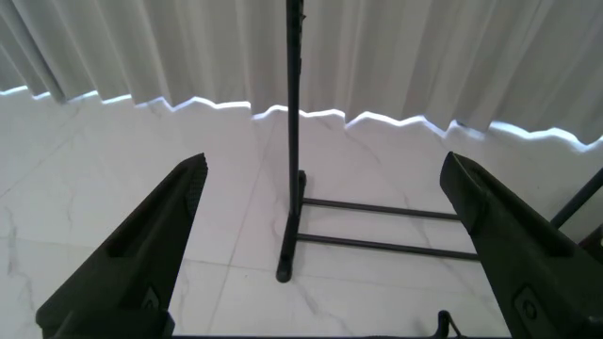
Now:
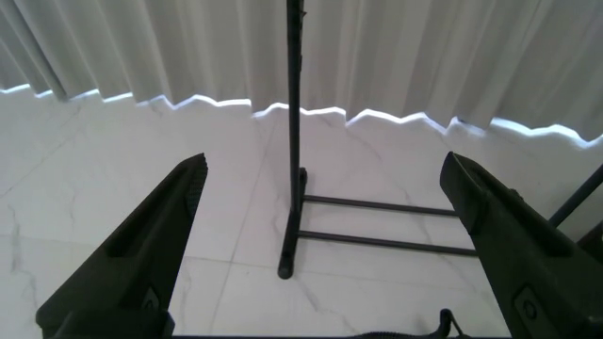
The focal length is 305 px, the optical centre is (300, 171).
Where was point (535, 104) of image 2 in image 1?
[534, 108]
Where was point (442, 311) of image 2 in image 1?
[440, 312]
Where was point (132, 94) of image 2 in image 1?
[131, 96]
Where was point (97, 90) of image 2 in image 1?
[96, 92]
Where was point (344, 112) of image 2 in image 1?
[343, 115]
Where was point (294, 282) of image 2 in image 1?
[292, 285]
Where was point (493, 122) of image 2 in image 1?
[492, 126]
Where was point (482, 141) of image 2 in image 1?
[481, 144]
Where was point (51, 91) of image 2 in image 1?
[49, 93]
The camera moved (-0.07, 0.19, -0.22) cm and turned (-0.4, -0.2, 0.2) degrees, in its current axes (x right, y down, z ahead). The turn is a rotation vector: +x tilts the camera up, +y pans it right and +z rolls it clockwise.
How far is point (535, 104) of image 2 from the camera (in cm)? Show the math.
Same point in image 1: (534, 108)
Lens distortion: small
Corrected for the turn = (534, 108) rotated by (0.4, 0.2, -0.2) degrees = (536, 105)
Shift in x = 536 - 535 = 1 px, too small to triangulate
Estimated depth: about 125.7 cm
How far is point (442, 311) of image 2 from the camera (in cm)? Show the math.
Same point in image 1: (440, 312)
Lens distortion: small
Corrected for the turn = (440, 312) rotated by (0.4, 0.2, -0.2) degrees = (441, 309)
Shift in y = 309 - 311 = -2 px, too small to triangulate
Estimated depth: about 73.5 cm
